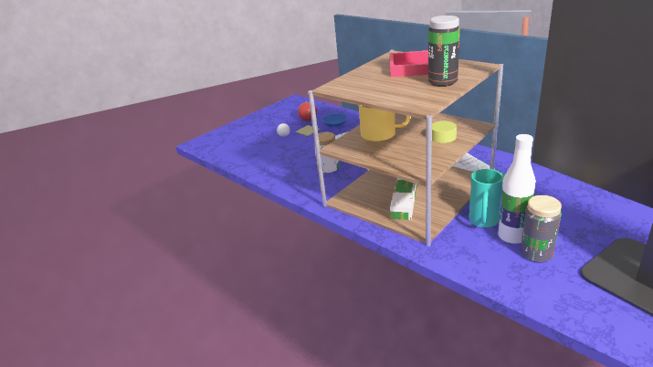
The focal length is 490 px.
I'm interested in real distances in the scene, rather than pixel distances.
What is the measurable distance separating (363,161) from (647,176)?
52.9cm

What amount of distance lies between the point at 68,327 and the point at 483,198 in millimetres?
1843

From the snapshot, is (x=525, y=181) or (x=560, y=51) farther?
(x=525, y=181)

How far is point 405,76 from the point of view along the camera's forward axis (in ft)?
3.548

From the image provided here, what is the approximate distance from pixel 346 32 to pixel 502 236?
1.188 meters

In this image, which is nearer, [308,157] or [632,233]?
[632,233]

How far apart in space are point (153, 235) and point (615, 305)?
2225mm

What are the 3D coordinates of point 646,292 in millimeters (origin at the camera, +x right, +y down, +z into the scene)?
(564, 192, 853)

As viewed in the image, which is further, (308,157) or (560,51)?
(308,157)

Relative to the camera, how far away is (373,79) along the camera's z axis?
108.2 centimetres

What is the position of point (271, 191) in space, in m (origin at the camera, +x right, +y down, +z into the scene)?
(-0.145, 0.020, 1.299)

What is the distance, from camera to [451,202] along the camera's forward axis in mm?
1154

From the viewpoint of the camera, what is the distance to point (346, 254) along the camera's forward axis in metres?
2.282

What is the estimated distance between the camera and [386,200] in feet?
3.902

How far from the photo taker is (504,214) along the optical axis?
99.9 cm

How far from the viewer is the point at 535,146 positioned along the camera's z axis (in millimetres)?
981

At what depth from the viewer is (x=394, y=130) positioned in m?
1.163
